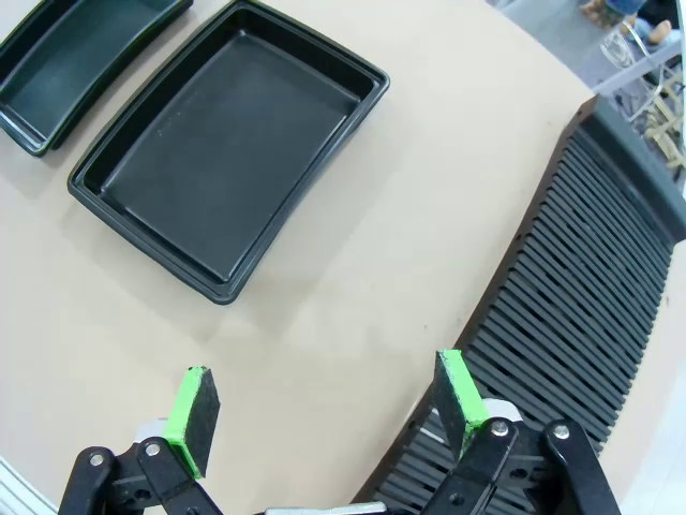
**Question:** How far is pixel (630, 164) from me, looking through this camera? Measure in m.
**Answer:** 0.28 meters.

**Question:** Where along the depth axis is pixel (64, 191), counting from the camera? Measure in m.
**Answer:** 0.22 meters.

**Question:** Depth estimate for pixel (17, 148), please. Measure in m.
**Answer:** 0.22 meters.

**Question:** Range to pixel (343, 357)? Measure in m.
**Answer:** 0.25 meters.

